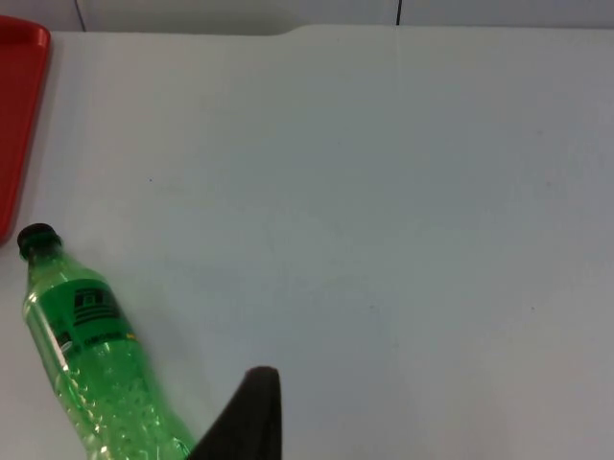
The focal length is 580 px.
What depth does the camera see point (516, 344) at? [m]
0.442m
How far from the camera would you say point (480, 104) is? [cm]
63.1cm
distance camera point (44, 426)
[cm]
40.3cm
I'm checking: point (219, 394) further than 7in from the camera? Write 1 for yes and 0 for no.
1
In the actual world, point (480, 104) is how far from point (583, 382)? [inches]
12.9in
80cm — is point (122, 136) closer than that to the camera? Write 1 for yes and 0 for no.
1
